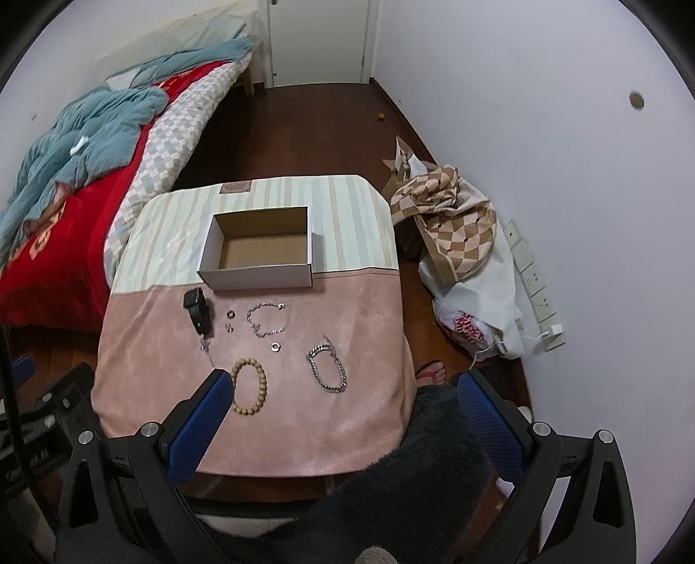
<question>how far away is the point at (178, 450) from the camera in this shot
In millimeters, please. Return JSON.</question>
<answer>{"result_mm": 59}</answer>
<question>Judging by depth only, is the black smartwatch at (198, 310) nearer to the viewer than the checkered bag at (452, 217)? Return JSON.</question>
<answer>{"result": true}</answer>
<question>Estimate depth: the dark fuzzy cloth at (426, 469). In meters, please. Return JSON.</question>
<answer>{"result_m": 0.252}</answer>
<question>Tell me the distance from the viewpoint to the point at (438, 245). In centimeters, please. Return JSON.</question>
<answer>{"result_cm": 79.0}</answer>
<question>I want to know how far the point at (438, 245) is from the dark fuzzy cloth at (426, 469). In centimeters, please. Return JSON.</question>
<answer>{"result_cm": 67.4}</answer>
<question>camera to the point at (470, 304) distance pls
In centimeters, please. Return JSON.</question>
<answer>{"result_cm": 76.8}</answer>
